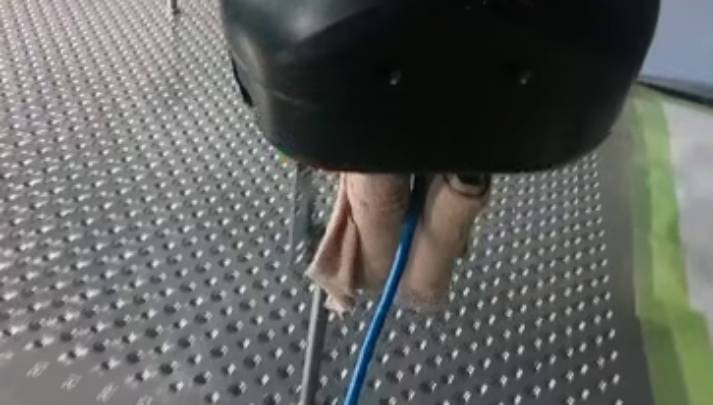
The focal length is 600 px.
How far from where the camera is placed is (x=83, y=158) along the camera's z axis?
47.5 centimetres

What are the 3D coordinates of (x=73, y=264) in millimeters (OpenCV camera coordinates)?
(-178, 39, 381)

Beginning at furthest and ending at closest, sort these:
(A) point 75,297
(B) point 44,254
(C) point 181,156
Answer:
(C) point 181,156 > (B) point 44,254 > (A) point 75,297

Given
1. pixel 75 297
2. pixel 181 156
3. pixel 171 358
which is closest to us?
pixel 171 358

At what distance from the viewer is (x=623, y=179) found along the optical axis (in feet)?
1.874

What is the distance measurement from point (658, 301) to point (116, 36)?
0.595 metres

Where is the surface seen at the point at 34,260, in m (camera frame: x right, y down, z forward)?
(-0.201, 0.036, 0.379)

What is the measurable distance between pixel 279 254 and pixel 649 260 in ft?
0.957

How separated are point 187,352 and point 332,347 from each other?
83 millimetres

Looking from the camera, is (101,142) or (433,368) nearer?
(433,368)

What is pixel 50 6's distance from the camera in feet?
2.315

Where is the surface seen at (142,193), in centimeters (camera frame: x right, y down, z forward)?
(-15.9, -0.6, 44.9)

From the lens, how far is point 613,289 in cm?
43.2

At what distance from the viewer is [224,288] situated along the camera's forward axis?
1.249 feet

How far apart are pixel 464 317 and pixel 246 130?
0.272 m

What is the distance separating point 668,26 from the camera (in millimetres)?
838

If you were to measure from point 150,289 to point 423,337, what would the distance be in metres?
0.172

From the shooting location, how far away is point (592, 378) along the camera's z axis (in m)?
0.360

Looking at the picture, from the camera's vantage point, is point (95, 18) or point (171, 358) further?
point (95, 18)

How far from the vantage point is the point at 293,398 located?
0.320 meters

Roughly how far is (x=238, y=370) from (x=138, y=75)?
1.243ft

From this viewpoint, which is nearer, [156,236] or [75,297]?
[75,297]

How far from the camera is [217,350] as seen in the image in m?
0.342
